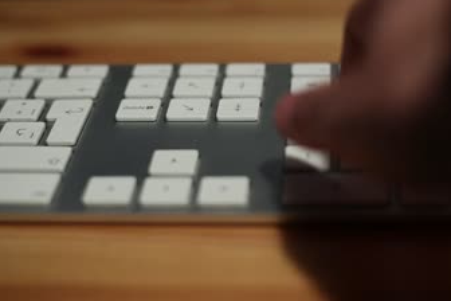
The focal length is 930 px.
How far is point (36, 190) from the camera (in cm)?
31.0
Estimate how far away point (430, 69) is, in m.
0.250
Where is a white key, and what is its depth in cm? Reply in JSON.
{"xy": [332, 190], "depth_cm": 30.3}
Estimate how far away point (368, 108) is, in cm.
26.7
